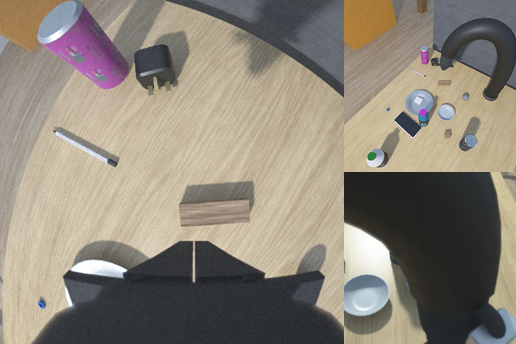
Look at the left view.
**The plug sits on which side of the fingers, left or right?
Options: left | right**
left

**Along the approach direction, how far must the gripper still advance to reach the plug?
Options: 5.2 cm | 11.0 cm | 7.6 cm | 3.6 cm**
11.0 cm

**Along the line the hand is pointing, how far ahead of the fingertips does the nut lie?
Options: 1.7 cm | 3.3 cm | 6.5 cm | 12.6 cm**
12.6 cm

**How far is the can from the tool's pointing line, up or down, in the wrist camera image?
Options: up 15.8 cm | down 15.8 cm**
up 15.8 cm

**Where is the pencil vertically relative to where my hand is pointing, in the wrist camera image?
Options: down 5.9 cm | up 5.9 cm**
up 5.9 cm

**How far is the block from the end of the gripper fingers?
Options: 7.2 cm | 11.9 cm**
11.9 cm

